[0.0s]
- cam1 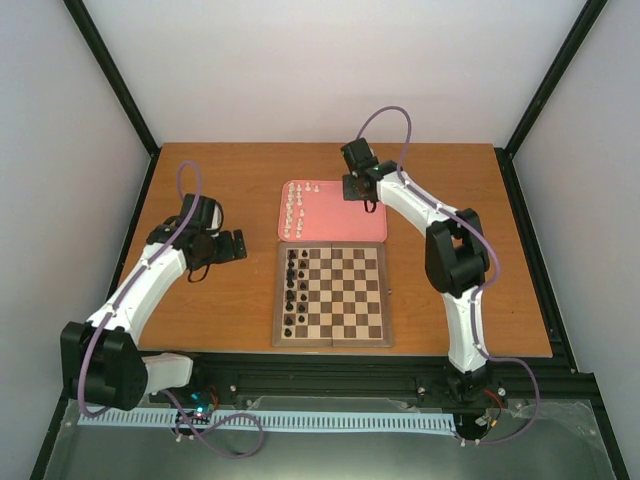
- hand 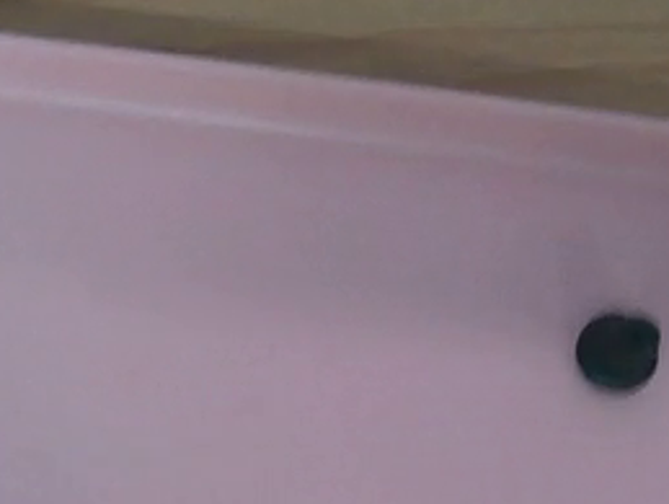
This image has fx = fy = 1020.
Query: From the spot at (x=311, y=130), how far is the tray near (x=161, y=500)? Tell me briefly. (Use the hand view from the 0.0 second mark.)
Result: My estimate is 0.078 m.
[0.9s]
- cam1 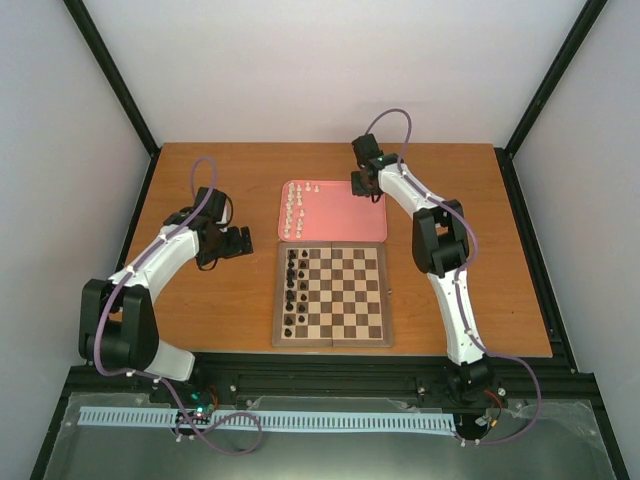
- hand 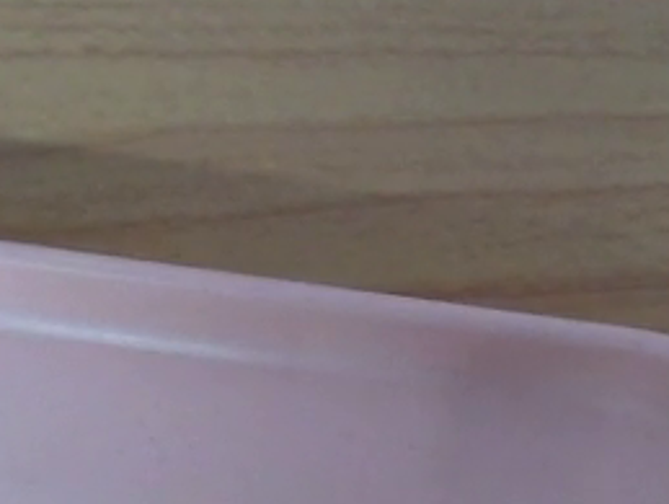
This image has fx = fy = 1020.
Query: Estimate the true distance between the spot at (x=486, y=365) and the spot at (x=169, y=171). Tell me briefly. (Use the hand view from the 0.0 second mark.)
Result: The distance is about 0.074 m.
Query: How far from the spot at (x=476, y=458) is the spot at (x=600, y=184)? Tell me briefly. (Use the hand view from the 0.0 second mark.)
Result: Close to 0.060 m.
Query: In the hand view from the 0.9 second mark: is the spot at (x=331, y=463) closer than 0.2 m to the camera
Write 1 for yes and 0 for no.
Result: 1
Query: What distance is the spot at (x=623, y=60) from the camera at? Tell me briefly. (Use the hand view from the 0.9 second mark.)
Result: The depth is 0.133 m.
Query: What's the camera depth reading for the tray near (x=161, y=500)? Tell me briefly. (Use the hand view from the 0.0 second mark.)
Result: I'd estimate 0.190 m.
